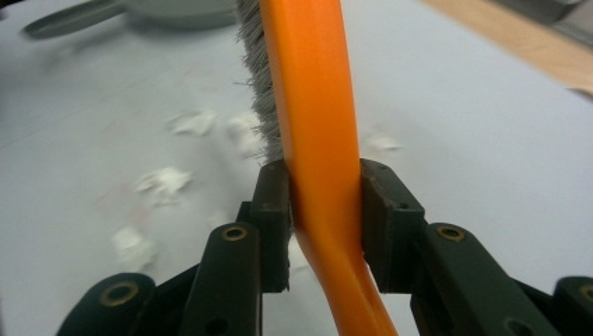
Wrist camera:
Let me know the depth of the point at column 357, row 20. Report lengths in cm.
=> 36.0 centimeters
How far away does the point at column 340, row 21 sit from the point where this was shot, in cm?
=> 8.7 centimeters
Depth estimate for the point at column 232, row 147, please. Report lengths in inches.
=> 10.8 inches
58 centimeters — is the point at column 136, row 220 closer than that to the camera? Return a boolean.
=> true
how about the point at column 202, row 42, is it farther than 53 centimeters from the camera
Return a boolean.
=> false
